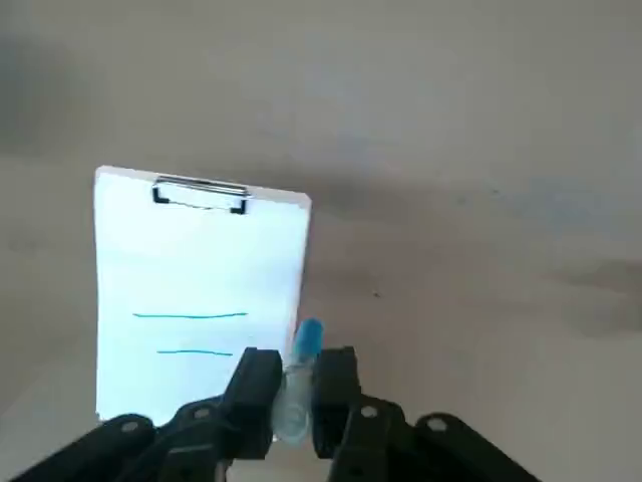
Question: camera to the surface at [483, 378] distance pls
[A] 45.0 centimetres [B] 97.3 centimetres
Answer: A

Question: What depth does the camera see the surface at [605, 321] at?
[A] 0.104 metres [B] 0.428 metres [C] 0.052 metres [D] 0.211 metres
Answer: B

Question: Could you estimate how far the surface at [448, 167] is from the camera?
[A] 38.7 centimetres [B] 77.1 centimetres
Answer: A

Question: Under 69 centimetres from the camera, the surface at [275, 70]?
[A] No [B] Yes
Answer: B

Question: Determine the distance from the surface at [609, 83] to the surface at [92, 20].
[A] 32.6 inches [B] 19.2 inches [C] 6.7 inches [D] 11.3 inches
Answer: B

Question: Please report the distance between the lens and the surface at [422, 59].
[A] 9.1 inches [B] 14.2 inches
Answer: B

